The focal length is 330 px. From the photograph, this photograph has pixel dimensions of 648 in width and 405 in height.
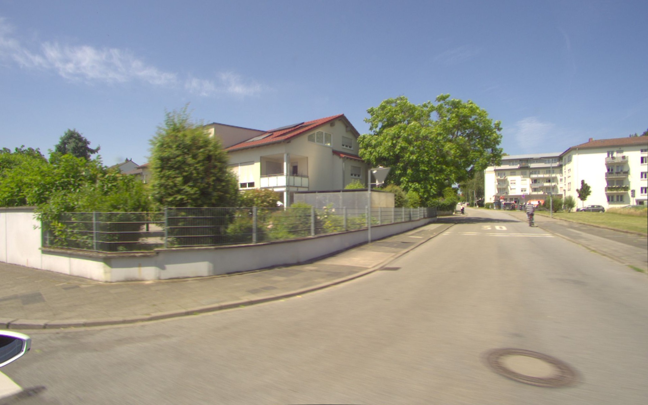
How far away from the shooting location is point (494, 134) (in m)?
29.7

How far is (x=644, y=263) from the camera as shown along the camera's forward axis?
9.07 m

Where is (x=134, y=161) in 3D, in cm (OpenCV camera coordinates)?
(-3766, -893, 6580)

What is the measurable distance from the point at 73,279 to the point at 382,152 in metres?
25.7

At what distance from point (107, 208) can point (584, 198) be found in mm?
78497

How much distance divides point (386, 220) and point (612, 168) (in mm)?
72525

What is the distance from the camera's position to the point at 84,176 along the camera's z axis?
359 inches

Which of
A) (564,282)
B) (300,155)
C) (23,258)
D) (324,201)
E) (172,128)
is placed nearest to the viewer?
(564,282)

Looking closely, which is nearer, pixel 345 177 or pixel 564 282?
pixel 564 282

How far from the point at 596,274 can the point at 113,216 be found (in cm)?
1100

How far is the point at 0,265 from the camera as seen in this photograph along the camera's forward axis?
8.93 metres

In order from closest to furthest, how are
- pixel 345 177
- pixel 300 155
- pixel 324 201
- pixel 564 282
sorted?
pixel 564 282, pixel 324 201, pixel 300 155, pixel 345 177

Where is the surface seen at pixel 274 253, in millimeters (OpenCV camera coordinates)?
(-1285, 1115, 8484)

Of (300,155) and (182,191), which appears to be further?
(300,155)

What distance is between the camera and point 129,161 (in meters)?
65.1

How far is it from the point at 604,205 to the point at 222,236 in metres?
81.5

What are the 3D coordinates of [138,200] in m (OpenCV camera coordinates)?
(-4.28, -0.17, 7.64)

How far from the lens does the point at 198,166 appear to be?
7.51 metres

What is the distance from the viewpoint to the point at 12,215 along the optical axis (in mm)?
9432

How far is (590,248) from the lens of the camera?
40.8ft

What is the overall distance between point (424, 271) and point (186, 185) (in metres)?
6.01

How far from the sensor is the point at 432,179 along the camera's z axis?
2825 cm

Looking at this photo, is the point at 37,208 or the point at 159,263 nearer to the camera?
the point at 159,263
